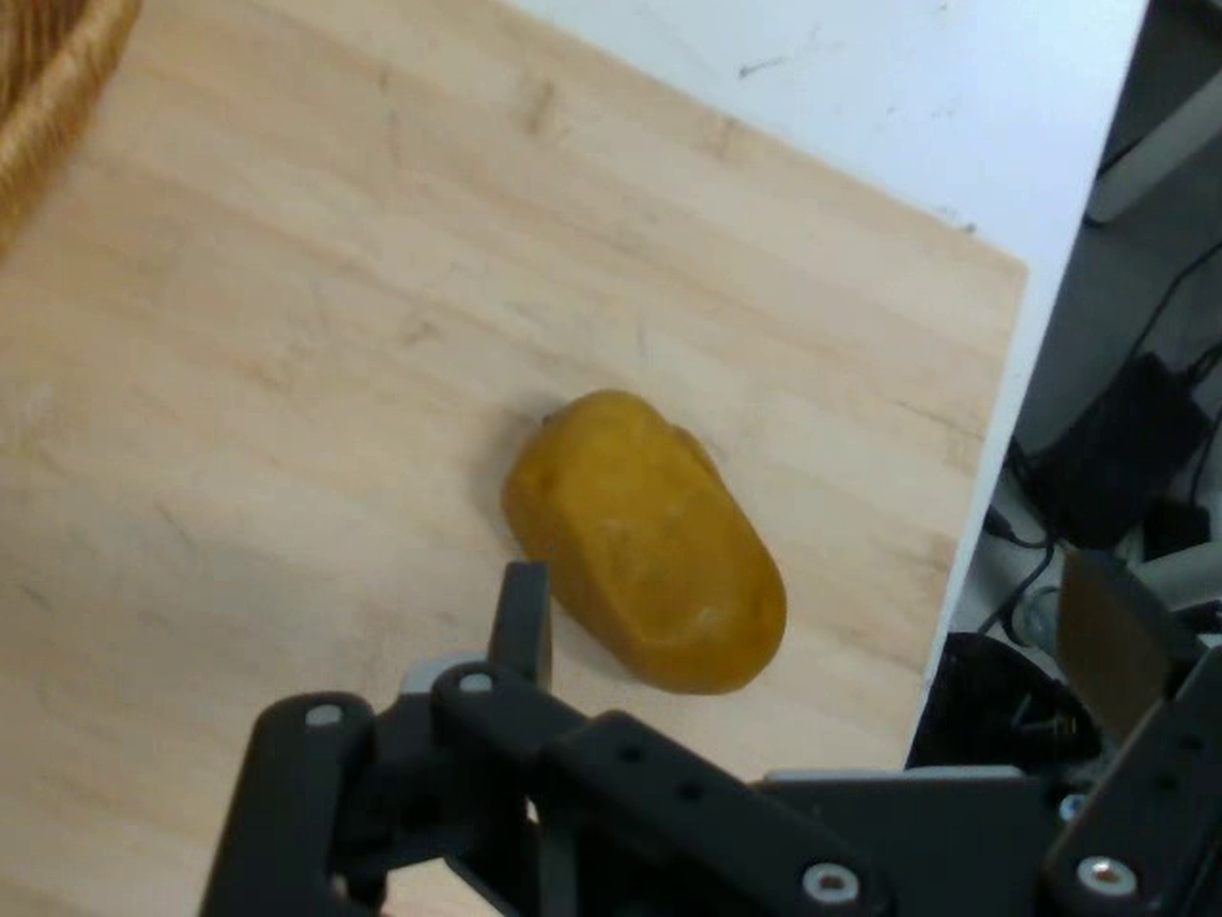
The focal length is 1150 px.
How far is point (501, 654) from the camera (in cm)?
15.1
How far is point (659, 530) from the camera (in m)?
0.306
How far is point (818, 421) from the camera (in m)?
0.391
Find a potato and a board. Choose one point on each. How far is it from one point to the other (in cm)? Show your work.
Potato: pixel (650, 541), depth ≈ 30.5 cm
Board: pixel (289, 383), depth ≈ 34.3 cm
Gap across the image ≈ 11.5 cm
Depth gap = 34.3 − 30.5 = 3.8 cm
Straight-line distance = √(gap across the image² + depth gap²) = √(11.5² + 3.8²) = 12.1 cm
